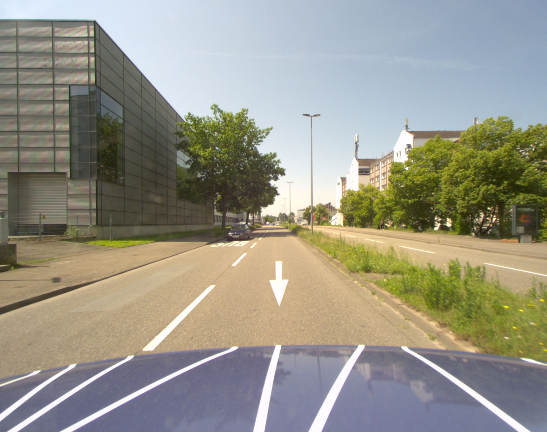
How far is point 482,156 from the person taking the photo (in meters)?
16.8

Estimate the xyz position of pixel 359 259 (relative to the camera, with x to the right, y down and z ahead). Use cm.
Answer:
(258, 129, 723)

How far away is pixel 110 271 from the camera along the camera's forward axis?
8.57 meters

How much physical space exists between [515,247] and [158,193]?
96.7 ft

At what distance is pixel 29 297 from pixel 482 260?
1494cm

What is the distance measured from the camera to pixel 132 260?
426 inches

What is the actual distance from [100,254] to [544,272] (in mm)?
17973

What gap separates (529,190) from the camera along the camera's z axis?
15690mm

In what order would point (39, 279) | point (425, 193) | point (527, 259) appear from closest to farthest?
point (39, 279), point (527, 259), point (425, 193)

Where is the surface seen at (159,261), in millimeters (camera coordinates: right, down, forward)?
(-5001, 2020, 10870)

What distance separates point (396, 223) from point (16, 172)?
38969 millimetres

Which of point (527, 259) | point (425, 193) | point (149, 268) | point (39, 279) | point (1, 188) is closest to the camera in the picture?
point (39, 279)

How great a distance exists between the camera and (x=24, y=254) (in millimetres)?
10547

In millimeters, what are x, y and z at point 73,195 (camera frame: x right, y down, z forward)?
(-14007, -1387, 17559)

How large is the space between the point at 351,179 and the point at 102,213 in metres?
67.1

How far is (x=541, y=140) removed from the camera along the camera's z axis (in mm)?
16173

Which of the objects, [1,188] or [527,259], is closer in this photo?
[527,259]

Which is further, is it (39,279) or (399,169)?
(399,169)

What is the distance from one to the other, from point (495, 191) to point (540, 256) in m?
7.87

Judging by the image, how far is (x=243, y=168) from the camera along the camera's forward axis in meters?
30.9

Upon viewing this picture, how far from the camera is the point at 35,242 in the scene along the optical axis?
13.8m

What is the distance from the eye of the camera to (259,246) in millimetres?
15886

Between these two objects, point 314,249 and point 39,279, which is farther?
point 314,249
